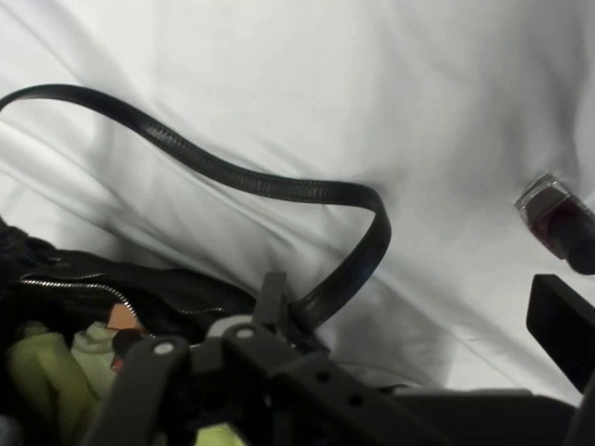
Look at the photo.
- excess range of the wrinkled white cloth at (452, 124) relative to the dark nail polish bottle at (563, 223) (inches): 1.8
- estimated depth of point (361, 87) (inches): 10.6
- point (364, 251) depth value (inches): 8.4
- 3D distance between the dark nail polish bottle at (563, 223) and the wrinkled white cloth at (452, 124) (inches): 3.3
